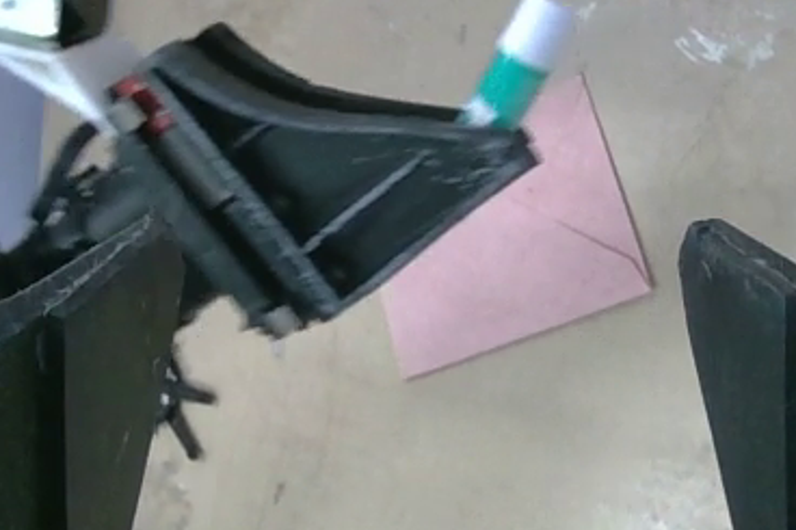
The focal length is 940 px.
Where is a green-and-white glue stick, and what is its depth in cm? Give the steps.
Location: (535, 35)
Edges: (490, 123), (553, 0)
Apparent size = sqrt((553 - 490)**2 + (123 - 0)**2) = 138 px
Actual size ~ 4.4 cm
Distance = focal length * actual size / apparent size = 940 * 4.4 / 138 = 30.0 cm
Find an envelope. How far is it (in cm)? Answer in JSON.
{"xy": [541, 262], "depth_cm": 46.3}
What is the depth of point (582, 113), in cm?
45.6
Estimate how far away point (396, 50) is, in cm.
54.2
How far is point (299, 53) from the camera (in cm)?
59.6
